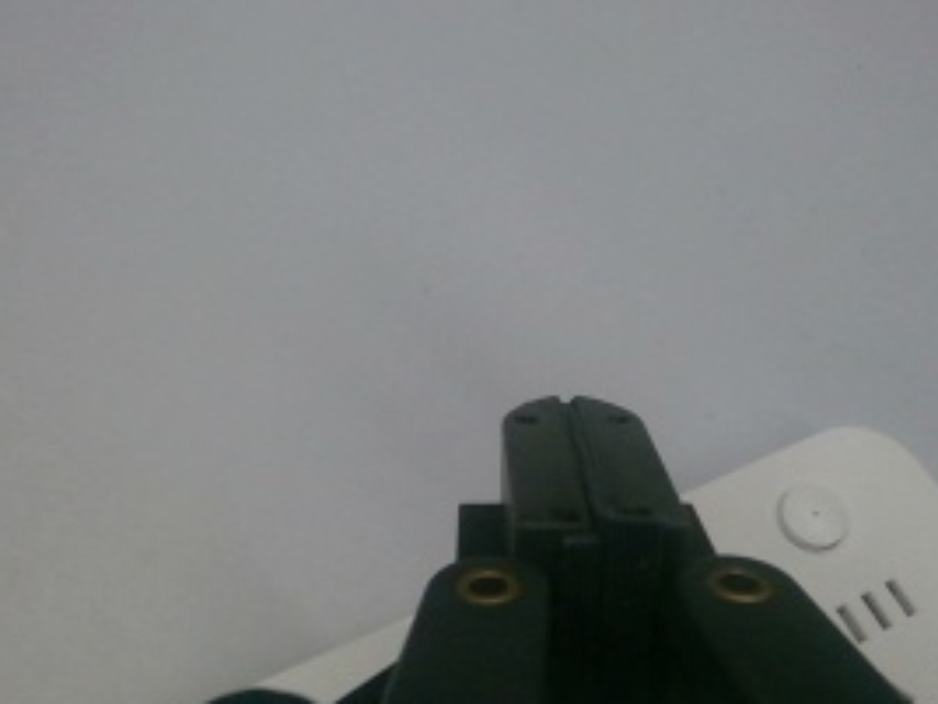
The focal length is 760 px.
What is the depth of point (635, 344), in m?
0.222
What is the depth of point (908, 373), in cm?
22.2
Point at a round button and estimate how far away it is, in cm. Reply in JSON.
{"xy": [810, 509], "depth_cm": 16.4}
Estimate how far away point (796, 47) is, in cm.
29.5
